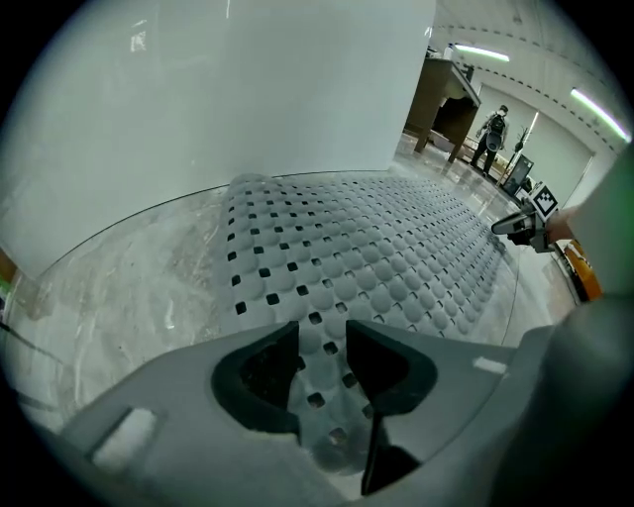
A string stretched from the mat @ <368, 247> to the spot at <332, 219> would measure 68 mm.
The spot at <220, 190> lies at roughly 245 mm from the camera.
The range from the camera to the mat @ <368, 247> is 196 mm.
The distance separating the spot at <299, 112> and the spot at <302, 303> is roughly 318 mm.
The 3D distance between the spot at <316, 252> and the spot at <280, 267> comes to 47 mm.
